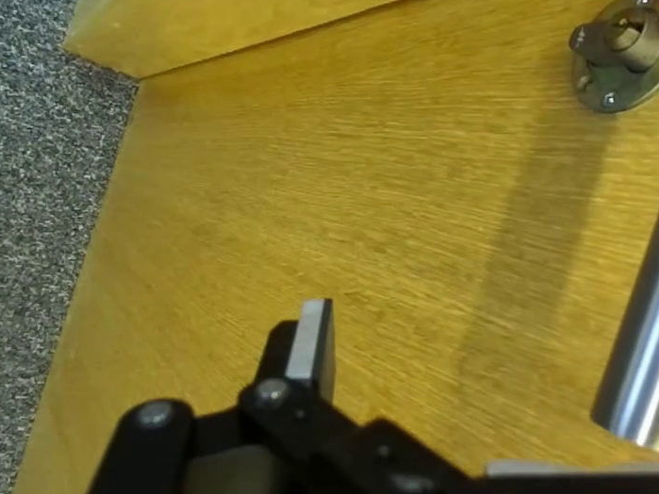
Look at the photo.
(1) Which is nearer in depth, the spot at (0, 238) or the spot at (167, 91)? Format: JSON
Solution: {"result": "spot at (167, 91)"}
(2) Work out how far the spot at (370, 276) is from the camera's viewpoint. Report lengths in millimeters. A rough figure will do. Format: JSON
Solution: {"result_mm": 340}
(3) How far away from the viewer does the spot at (362, 100) sit? Report lengths in millimeters. A rough figure will do. Format: JSON
Solution: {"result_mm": 399}
(4) From the camera, how far is the spot at (124, 128)? Report lengths in millimeters. A rough figure will do. Format: JSON
Solution: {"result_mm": 1061}
